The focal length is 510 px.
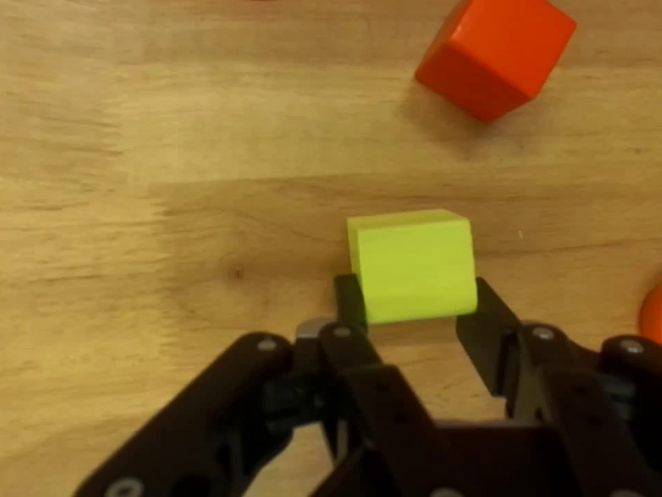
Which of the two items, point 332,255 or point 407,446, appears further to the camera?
point 332,255

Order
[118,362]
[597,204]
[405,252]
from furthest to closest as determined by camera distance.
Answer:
[597,204]
[118,362]
[405,252]

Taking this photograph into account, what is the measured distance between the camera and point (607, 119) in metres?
0.193

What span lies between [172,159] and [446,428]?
0.124m

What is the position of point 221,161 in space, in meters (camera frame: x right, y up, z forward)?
(-0.038, 0.030, 0.172)

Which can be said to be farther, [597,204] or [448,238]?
[597,204]

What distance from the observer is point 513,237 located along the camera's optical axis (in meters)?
0.188

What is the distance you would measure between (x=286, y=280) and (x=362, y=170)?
47mm

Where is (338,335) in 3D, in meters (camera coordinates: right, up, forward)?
(0.002, -0.022, 0.126)

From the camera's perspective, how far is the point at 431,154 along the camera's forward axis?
18.3cm

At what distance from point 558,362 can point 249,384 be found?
0.067 metres

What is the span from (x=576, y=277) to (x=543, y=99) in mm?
67

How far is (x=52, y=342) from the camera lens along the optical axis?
16.5 cm

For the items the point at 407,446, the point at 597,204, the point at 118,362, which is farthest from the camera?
the point at 597,204

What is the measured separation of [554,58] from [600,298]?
9.2 centimetres

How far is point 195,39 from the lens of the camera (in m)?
0.170

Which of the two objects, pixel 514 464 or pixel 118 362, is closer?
pixel 514 464

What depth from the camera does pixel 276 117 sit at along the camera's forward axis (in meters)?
0.175

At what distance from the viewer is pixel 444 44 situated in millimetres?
153

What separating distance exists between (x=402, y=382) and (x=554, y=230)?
119 millimetres

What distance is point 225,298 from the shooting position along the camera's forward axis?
173 millimetres

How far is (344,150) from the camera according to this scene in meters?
0.178

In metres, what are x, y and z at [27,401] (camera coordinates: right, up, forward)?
(-0.100, -0.050, 0.164)
